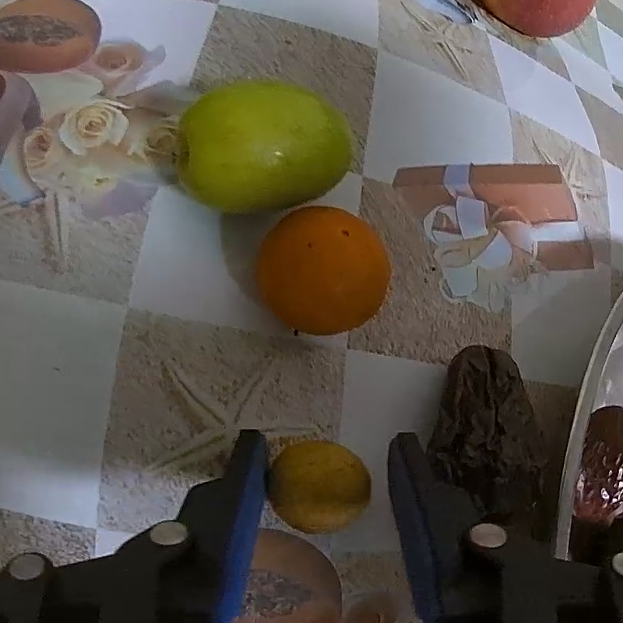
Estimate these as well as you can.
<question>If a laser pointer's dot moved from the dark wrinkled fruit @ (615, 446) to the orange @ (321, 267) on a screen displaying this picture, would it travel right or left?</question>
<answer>Left</answer>
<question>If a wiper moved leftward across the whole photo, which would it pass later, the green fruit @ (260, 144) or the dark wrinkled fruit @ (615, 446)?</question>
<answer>The green fruit</answer>
